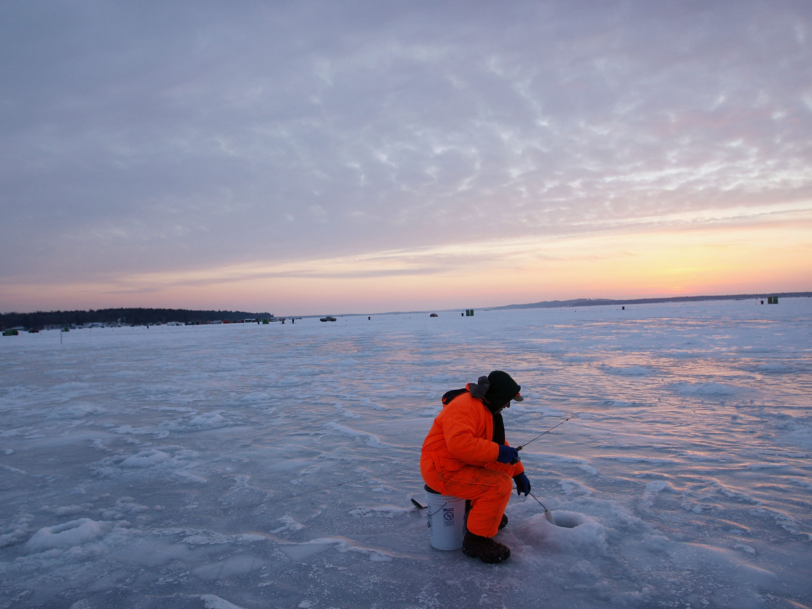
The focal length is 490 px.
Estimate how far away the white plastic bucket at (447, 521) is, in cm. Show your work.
Edges: (425, 485), (461, 548)
Actual size ≈ 45.2 cm
Apparent size = √((461 - 425)² + (548 - 485)²) = 73 px
Distance from the camera = focal length · actual size / apparent size = 490 · 45.2 / 73 = 303.4 cm
